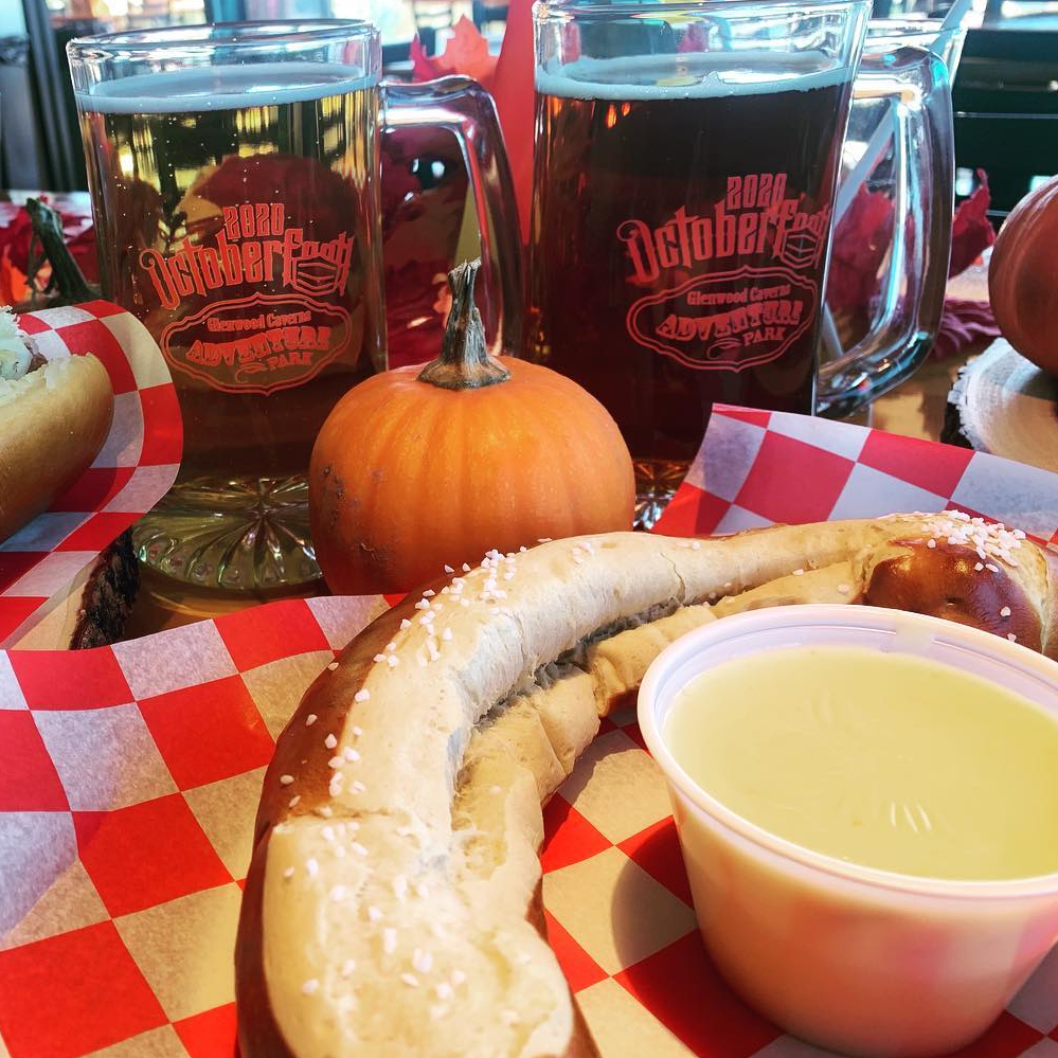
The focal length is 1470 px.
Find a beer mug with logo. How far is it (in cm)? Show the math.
Position in the image: (259, 254)
Opposite edges: (236, 588), (273, 25)
Span in the image = √((273 - 236)² + (588 - 25)²) = 564 px
Physical span ≈ 15.0 cm
Distance from the camera = focal length · physical span / span in the image = 1470 · 15.0 / 564 = 39.1 cm
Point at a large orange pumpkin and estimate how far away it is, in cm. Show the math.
Position in the image: (459, 465)
Opposite edges: (309, 510), (608, 415)
Span in the image = √((608 - 309)² + (510 - 415)²) = 314 px
Physical span ≈ 7.9 cm
Distance from the camera = focal length · physical span / span in the image = 1470 · 7.9 / 314 = 37.0 cm
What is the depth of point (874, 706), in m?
0.29
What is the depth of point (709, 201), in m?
0.38
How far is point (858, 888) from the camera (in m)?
0.25
